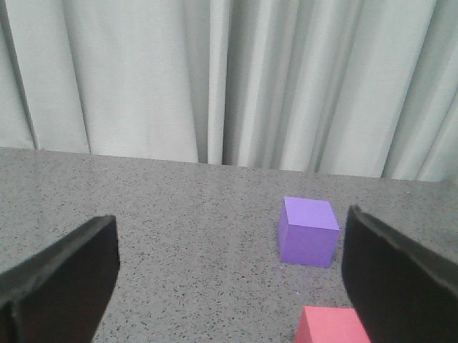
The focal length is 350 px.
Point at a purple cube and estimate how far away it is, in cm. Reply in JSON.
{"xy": [309, 230], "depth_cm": 41.5}
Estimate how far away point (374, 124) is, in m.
0.63
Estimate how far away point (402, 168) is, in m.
0.67
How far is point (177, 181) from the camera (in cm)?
58.8
